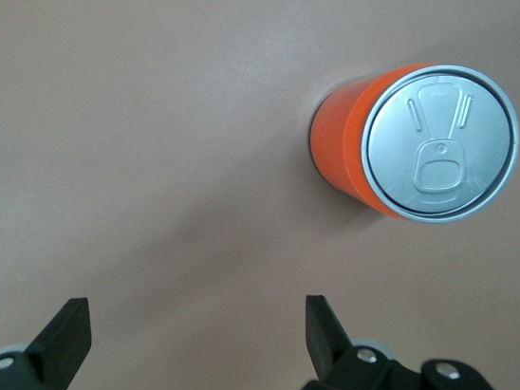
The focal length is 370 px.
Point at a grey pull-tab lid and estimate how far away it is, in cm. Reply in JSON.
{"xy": [440, 142], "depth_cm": 37.6}
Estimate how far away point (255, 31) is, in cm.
55.7
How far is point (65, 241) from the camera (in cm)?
60.4
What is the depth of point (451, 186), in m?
0.383
